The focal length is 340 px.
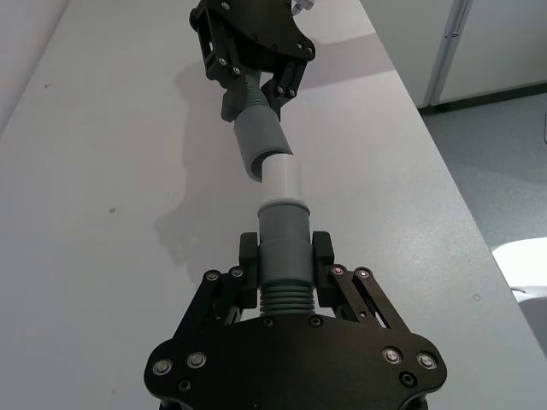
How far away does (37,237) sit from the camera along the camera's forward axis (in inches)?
10.89

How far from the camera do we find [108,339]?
0.732ft

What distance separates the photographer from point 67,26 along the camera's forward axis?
0.509 metres

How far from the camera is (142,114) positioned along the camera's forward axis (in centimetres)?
38.3

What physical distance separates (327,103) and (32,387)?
34.7cm

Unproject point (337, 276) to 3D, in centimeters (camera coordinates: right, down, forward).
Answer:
(2.9, 3.2, 15.4)

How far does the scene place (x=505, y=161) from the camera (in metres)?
1.143

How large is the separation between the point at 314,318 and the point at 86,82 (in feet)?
1.457

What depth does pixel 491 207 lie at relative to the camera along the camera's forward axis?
1037mm

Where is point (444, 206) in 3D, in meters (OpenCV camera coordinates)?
(0.146, 0.000, 0.286)

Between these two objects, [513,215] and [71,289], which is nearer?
[71,289]

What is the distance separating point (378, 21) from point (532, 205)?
737 millimetres

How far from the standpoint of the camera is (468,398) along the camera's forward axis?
198 millimetres

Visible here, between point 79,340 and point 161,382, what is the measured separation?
0.513 ft

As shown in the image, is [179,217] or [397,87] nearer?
[179,217]

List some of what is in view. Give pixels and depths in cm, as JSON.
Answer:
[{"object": "socket", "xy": [261, 145], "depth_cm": 18.8}]

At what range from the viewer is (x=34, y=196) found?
0.306 meters

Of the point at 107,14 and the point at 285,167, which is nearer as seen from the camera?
the point at 285,167
